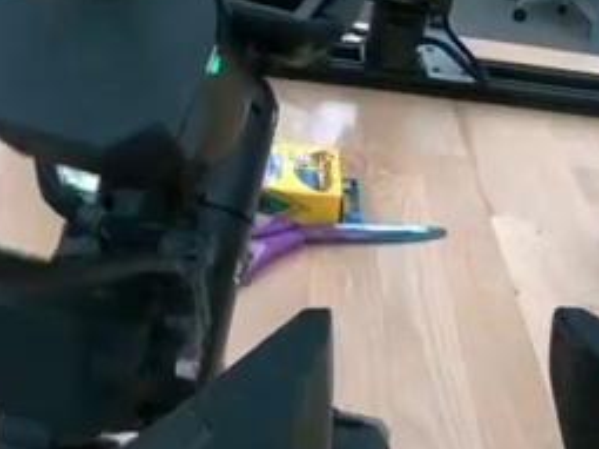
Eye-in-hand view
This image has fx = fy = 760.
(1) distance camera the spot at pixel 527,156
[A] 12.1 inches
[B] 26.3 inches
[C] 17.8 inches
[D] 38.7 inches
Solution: [B] 26.3 inches
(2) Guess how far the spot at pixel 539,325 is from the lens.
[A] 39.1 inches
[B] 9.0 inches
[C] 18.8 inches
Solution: [C] 18.8 inches
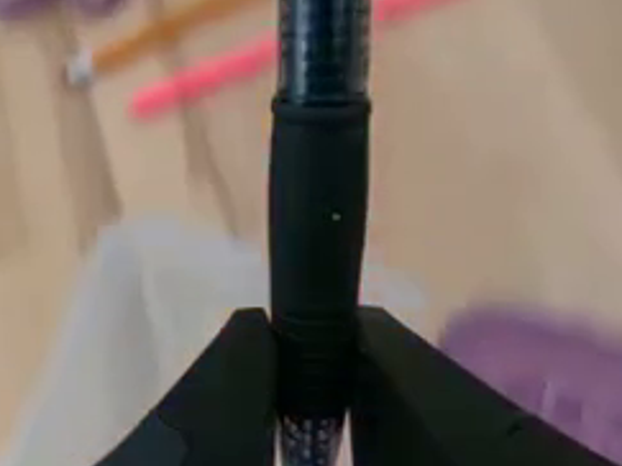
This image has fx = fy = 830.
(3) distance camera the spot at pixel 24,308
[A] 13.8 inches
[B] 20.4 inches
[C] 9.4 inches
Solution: [A] 13.8 inches
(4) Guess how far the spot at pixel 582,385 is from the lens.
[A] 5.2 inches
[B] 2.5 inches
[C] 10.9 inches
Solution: [C] 10.9 inches
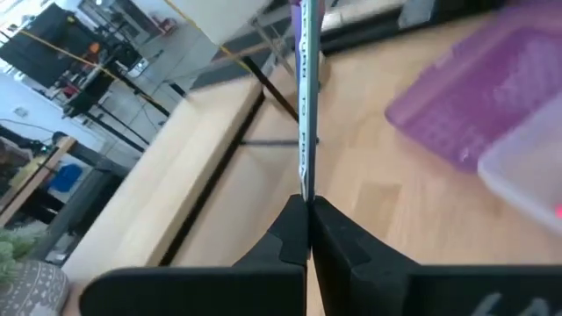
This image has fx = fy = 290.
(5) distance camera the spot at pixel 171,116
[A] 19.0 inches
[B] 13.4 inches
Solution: [A] 19.0 inches
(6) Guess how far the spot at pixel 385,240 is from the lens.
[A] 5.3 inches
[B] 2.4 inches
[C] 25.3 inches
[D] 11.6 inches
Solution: [D] 11.6 inches
